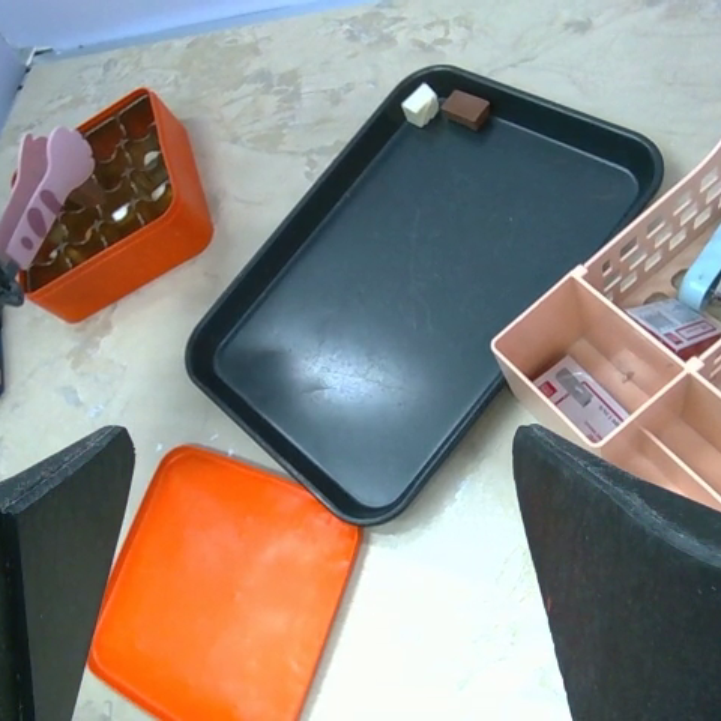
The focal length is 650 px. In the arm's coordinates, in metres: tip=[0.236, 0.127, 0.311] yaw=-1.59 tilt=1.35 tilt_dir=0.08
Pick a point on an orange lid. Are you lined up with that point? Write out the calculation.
Orange lid: pixel (238, 555)
Spot straight below the gripper: (521, 583)
Offset right in the image ≈ -0.202 m
Offset up in the image ≈ 0.029 m
Image right, in the arm's axes = (cos(yaw), sin(yaw)) = (cos(-1.59), sin(-1.59)) = (-0.019, -1.000)
Image up, in the arm's axes = (-sin(yaw), cos(yaw)) = (1.000, -0.019)
Move = offset right * image right + offset up * image up = -0.202 * (-0.019, -1.000) + 0.029 * (1.000, -0.019) = (0.033, 0.201) m
Target = tip + move = (0.236, 0.127) + (0.033, 0.201) = (0.269, 0.328) m
Length of the move = sqrt(0.033^2 + 0.201^2) = 0.204 m
Lined up (within 0.02 m)? 0.204 >= 0.02, so no
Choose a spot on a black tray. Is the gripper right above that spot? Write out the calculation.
Black tray: pixel (449, 217)
Spot straight below the gripper: (521, 583)
Offset right in the image ≈ -0.021 m
Offset up in the image ≈ 0.282 m
Image right, in the arm's axes = (cos(yaw), sin(yaw)) = (cos(-1.59), sin(-1.59)) = (-0.019, -1.000)
Image up, in the arm's axes = (-sin(yaw), cos(yaw)) = (1.000, -0.019)
Move = offset right * image right + offset up * image up = -0.021 * (-0.019, -1.000) + 0.282 * (1.000, -0.019) = (0.282, 0.016) m
Target = tip + move = (0.236, 0.127) + (0.282, 0.016) = (0.518, 0.143) m
Length of the move = sqrt(0.282^2 + 0.016^2) = 0.282 m
Lined up (within 0.02 m)? 0.282 >= 0.02, so no
